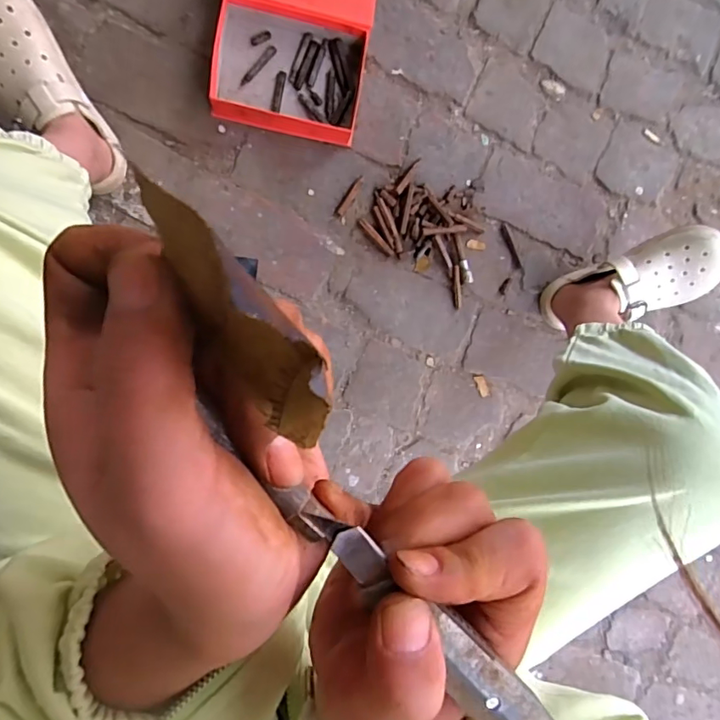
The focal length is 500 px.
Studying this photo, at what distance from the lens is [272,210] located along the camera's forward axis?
0.768 metres

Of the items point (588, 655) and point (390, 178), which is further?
point (588, 655)

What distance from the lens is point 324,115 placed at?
0.755 meters

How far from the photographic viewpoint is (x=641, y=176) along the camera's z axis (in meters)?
0.849

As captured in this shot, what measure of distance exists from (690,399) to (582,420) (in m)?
0.084

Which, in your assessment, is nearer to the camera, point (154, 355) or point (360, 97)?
point (154, 355)

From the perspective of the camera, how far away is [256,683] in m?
0.217

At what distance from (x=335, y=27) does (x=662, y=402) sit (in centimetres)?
65.6

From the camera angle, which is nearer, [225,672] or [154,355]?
[154,355]

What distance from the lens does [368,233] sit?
78.3cm

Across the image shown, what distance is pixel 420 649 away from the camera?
0.461 ft

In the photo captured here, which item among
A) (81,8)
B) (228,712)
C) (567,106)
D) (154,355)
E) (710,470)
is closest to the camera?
(154,355)

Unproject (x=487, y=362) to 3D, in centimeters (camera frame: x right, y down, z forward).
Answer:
(20.9, 0.3, 82.4)

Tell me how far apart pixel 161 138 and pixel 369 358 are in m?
0.445

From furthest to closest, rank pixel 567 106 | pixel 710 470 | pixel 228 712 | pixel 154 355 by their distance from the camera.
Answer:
1. pixel 567 106
2. pixel 710 470
3. pixel 228 712
4. pixel 154 355

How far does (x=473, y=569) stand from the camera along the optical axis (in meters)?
0.147

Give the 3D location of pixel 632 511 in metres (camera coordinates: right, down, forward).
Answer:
(0.205, 0.114, 0.378)

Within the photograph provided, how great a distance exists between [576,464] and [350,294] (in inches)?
18.25

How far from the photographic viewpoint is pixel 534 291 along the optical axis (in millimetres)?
833

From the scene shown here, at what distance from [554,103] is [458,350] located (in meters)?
0.432

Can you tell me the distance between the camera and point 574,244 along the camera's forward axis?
83.9 centimetres

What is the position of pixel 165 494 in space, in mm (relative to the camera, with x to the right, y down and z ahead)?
(-44, 31, 115)

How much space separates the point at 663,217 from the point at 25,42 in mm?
954
